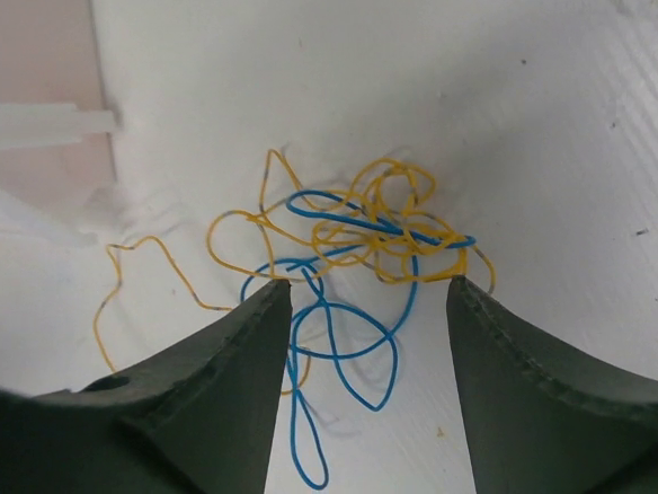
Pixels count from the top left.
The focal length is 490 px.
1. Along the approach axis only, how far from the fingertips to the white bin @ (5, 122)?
6.6 centimetres
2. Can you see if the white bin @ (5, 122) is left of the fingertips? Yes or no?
Yes
